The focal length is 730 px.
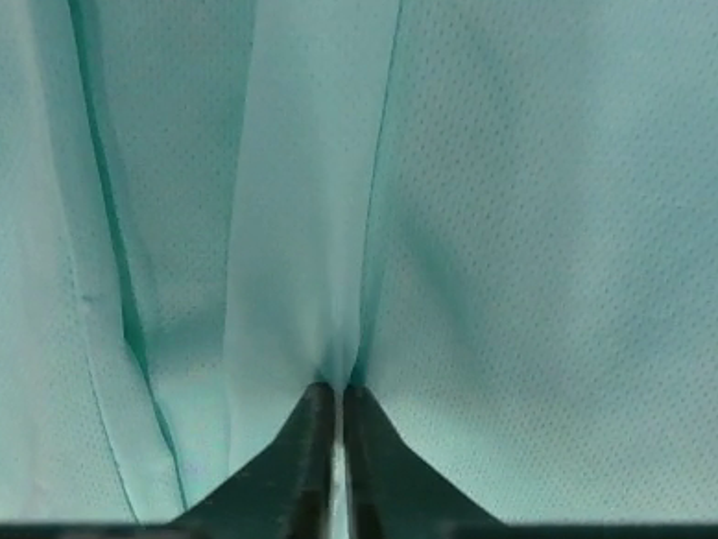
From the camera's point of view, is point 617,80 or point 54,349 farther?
point 54,349

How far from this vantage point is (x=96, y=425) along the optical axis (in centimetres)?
15.0

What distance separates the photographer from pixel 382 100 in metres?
0.12

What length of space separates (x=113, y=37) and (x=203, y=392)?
71mm

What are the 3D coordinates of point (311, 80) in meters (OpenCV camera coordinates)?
(-0.008, -0.030, 0.115)

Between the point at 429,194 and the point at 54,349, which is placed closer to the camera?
the point at 429,194

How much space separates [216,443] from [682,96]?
11.2cm

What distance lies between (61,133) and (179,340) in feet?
0.15

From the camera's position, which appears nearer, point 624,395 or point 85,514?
point 624,395

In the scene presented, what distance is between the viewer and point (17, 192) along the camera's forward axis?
0.13 meters

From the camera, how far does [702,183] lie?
0.389 ft

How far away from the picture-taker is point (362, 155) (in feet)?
0.40

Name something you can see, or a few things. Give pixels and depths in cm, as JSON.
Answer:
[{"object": "mint cloth", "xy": [634, 191], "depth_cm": 12.0}]

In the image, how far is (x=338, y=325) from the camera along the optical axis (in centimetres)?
13.6

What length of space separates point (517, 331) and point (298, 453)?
50 mm

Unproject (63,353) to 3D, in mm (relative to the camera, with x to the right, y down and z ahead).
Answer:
(-59, 17, 142)

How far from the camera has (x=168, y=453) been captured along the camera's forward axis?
0.15m

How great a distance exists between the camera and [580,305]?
0.13 m
